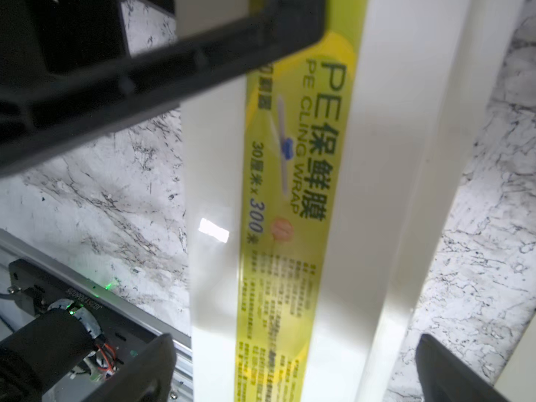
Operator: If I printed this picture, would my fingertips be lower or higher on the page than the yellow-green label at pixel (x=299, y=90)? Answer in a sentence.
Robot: The fingertips are lower in the picture.
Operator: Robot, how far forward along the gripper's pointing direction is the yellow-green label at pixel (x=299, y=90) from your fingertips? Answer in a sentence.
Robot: Depth-wise, along the approach, the yellow-green label lies in front of the fingers by 0.9cm.
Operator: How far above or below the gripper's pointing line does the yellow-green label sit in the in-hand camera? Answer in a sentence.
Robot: Viewed through the wrist-mounted camera, the yellow-green label is displaced vertically from the gripper's boresight by 8.5cm up.
